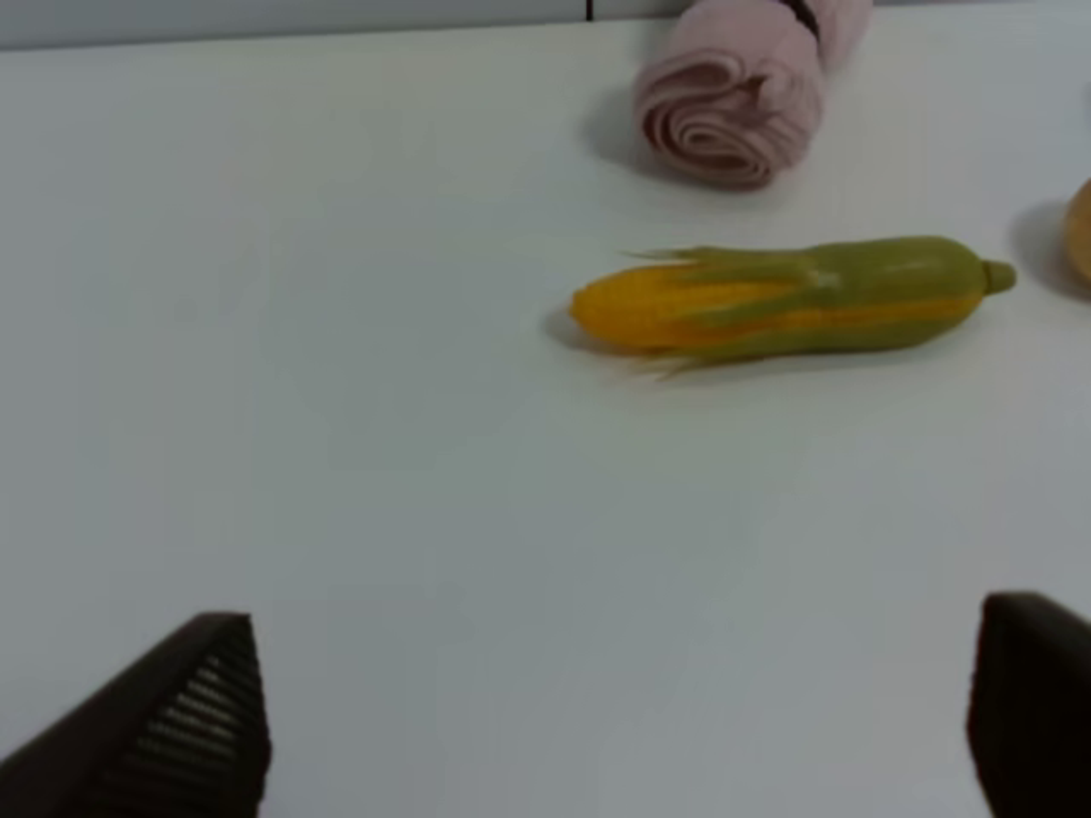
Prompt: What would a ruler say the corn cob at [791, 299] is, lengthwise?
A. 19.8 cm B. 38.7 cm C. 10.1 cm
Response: A

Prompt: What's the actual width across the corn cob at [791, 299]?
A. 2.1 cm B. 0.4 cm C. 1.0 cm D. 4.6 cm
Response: D

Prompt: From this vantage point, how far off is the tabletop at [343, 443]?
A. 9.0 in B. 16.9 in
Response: B

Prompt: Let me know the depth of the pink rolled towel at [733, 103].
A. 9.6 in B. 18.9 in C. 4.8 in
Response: B

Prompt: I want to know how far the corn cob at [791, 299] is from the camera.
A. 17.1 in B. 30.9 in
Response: A

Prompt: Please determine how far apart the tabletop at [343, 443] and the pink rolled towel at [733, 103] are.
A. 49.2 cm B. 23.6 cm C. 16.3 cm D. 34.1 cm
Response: B

